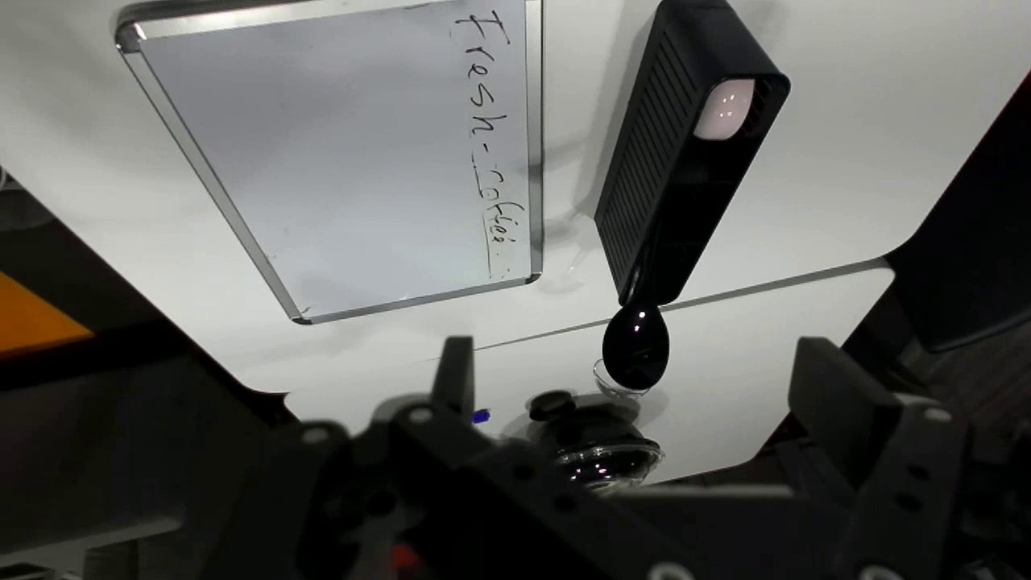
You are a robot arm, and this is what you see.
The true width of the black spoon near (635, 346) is 0.054 m.
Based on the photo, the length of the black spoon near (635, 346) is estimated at 0.075 m.
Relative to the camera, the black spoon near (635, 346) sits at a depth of 0.463 m.
